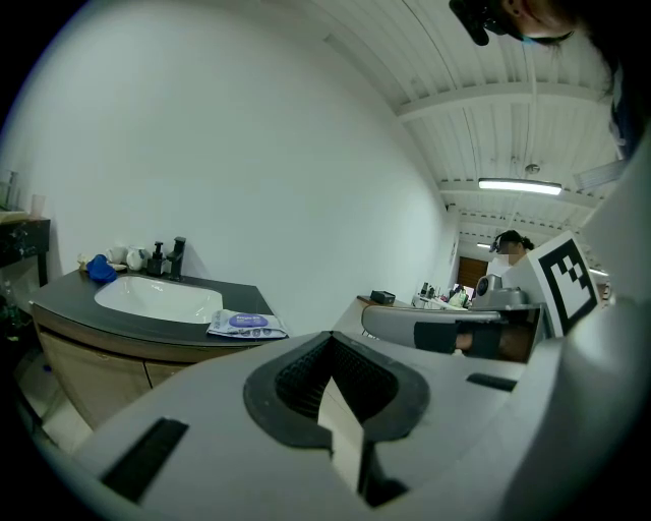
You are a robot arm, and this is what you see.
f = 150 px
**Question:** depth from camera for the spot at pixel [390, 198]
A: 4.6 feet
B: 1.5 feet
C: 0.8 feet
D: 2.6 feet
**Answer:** A

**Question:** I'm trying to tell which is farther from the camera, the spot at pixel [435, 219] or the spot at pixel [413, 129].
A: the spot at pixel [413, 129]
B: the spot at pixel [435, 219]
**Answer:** B

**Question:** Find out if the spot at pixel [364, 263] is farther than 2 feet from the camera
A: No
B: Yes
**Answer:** B

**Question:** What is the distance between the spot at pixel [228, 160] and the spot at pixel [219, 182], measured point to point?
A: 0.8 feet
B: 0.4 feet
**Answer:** B

